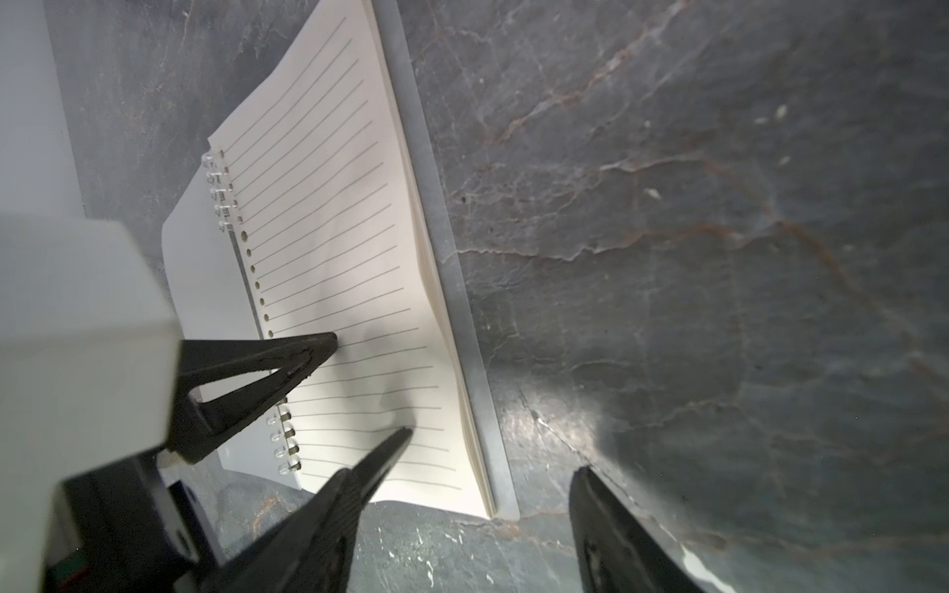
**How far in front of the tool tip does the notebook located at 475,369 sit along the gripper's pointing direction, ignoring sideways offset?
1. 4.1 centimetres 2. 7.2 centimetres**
1

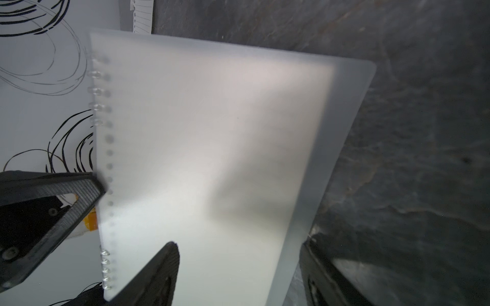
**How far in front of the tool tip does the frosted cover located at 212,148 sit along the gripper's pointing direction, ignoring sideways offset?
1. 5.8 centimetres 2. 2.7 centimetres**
2

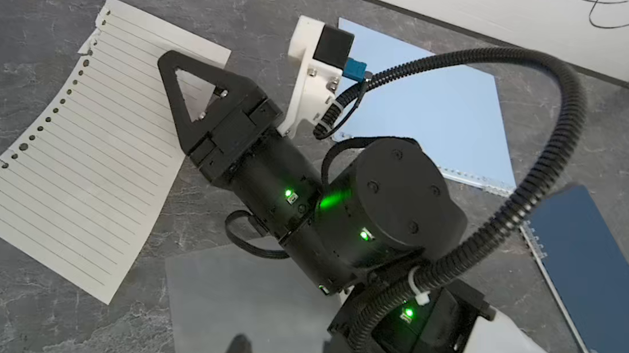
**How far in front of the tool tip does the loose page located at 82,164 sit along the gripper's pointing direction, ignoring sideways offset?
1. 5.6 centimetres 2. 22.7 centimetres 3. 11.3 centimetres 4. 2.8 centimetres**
2

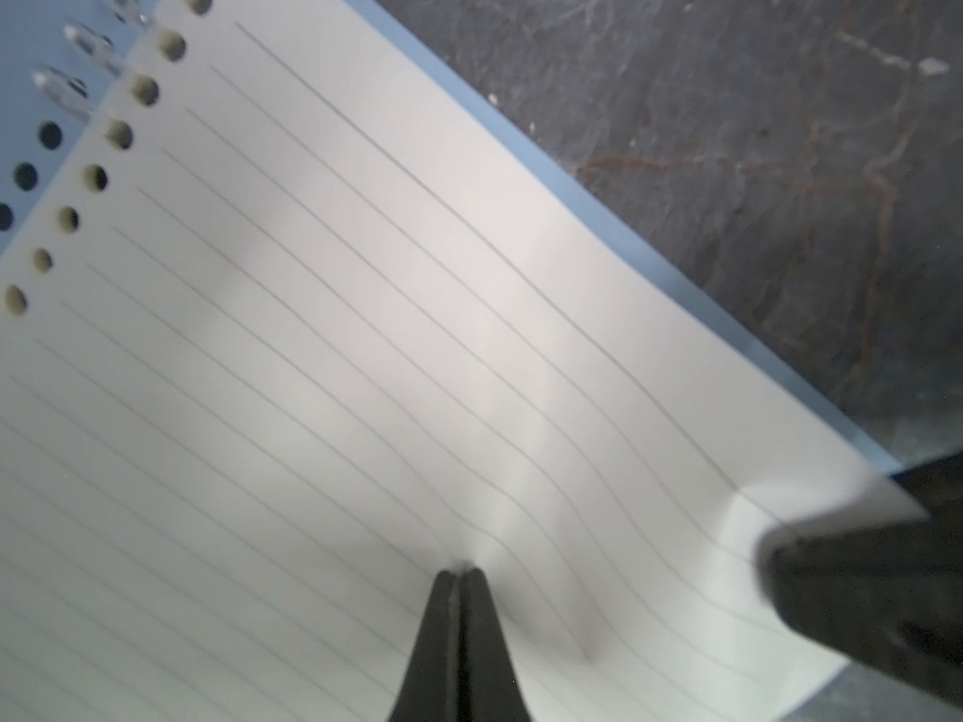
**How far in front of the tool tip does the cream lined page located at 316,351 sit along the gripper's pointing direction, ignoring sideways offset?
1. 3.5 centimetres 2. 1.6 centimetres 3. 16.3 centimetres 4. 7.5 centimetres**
2

